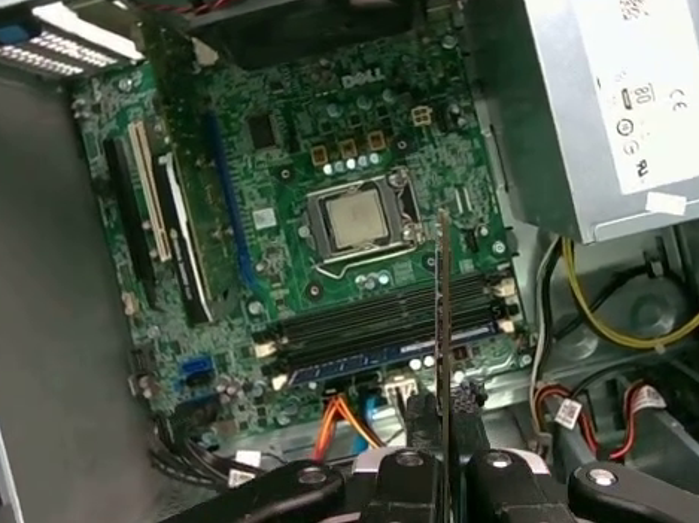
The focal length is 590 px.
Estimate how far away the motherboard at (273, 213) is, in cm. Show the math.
Physical size ~ 24.1 cm
Edge pixels: (111, 248), (488, 169)
Size in pixels = sqrt((488 - 111)**2 + (248 - 169)**2) = 385 px
Depth = focal length * physical size / size in pixels = 590 * 24.1 / 385 = 36.9 cm
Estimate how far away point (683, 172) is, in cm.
22.6
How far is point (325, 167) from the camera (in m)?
0.359
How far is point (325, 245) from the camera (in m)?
0.363
